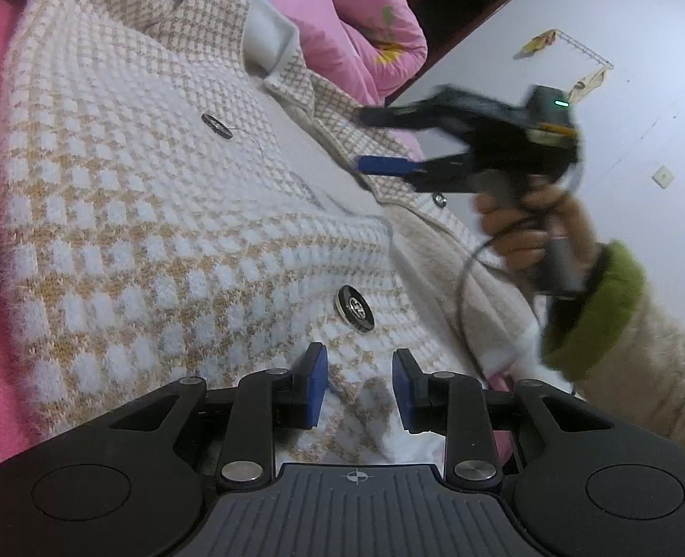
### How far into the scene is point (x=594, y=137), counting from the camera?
1.374 m

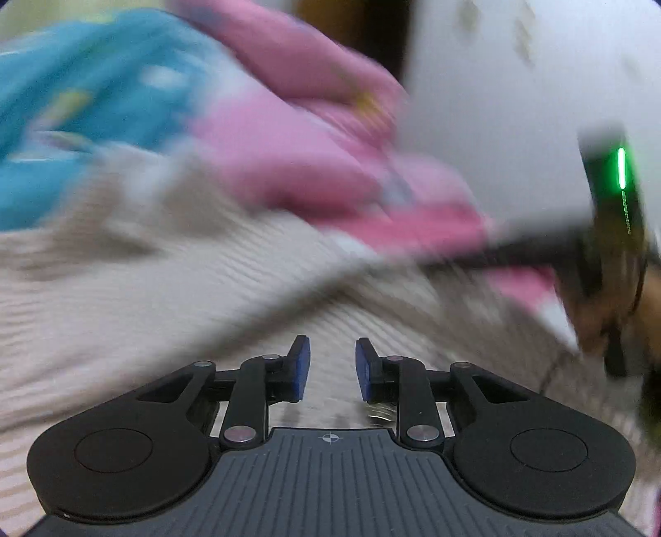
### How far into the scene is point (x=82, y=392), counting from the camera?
0.132 m

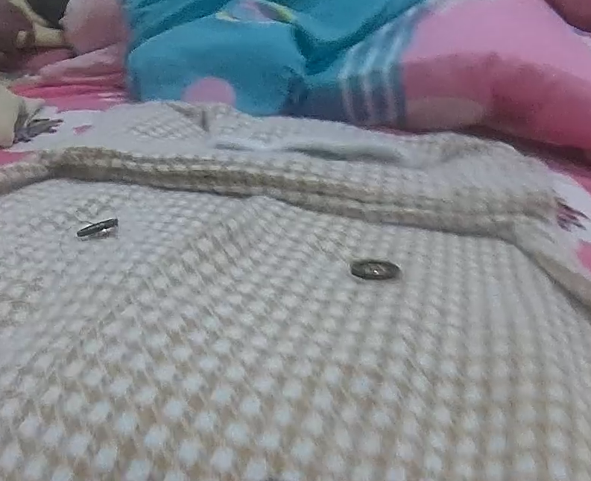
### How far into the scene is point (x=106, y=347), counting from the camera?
0.203 m

